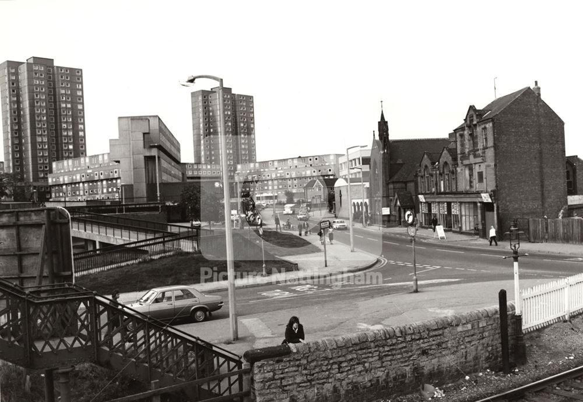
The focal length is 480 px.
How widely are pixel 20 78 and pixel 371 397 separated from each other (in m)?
43.3

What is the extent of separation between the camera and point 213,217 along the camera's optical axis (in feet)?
138

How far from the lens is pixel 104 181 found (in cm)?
7444

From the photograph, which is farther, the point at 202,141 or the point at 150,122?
the point at 150,122

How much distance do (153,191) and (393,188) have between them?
114 ft

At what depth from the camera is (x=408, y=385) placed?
12.0 m

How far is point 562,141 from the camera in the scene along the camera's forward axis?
49.0 m

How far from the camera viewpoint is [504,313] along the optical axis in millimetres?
13375

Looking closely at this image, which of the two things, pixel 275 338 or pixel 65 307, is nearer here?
pixel 65 307

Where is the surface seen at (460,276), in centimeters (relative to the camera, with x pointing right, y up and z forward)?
(921, -411, 2634)

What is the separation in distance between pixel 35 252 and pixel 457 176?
4909 cm

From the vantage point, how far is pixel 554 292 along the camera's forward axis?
51.5 feet

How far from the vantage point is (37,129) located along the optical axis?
63.5m

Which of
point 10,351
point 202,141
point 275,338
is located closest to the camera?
point 10,351

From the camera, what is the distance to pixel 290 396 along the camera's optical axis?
1046cm

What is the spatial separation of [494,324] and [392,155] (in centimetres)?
6595

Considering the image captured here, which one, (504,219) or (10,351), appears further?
(504,219)

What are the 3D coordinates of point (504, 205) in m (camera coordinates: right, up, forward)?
(20.06, -0.41, 45.59)

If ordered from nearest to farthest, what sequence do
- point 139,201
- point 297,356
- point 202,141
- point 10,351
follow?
point 10,351, point 297,356, point 202,141, point 139,201

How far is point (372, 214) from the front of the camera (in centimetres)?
7306

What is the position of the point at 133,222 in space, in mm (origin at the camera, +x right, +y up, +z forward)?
(-12923, -1792, 39688)

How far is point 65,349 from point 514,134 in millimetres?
45767

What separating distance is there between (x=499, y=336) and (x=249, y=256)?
68.3 feet
